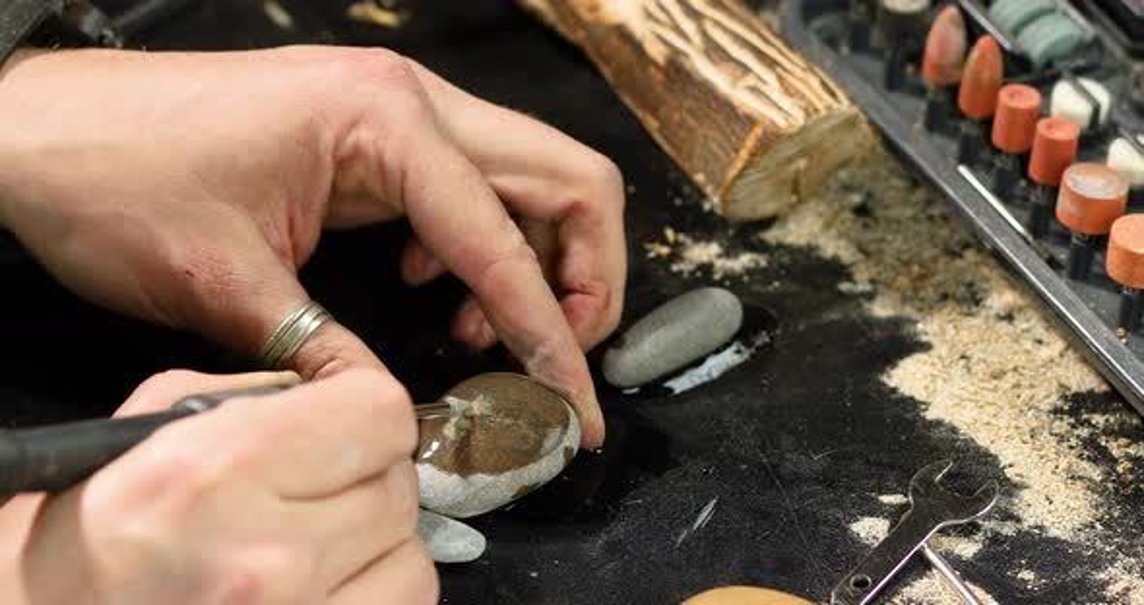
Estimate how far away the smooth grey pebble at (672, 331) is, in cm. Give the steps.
Opposite edges: (602, 372), (741, 301)
Real size ~ 4.0 cm
Apparent size = sqrt((741 - 602)**2 + (372 - 301)**2) = 156 px
Focal length ~ 3020 px
Distance = focal length * real size / apparent size = 3020 * 4.0 / 156 = 77.4 cm
